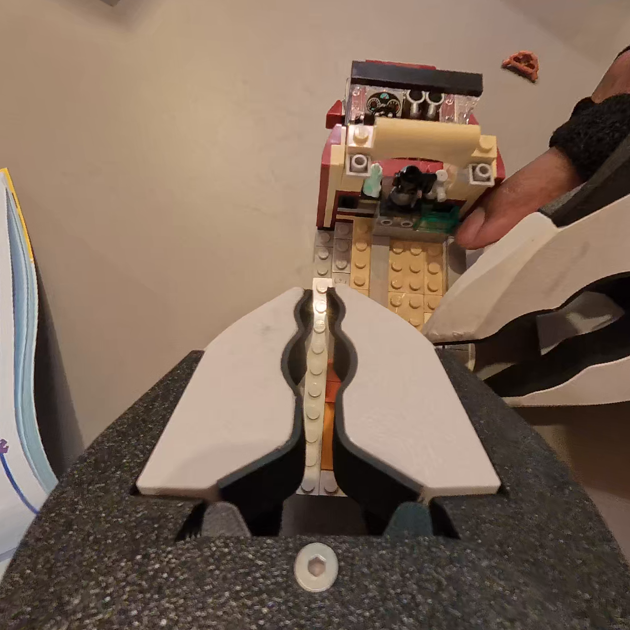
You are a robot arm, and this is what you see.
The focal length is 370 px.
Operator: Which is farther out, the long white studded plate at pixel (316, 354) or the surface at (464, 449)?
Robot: The long white studded plate at pixel (316, 354) is farther.
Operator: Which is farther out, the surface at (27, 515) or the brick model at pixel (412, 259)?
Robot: The brick model at pixel (412, 259) is farther.
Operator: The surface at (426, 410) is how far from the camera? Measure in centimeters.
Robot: Roughly 7.8 cm from the viewpoint.
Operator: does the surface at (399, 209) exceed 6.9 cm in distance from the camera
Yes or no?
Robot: Yes.
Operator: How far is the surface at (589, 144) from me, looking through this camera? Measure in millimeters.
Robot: About 108 mm from the camera.
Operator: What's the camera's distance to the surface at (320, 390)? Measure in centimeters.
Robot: Looks like 15.5 cm.
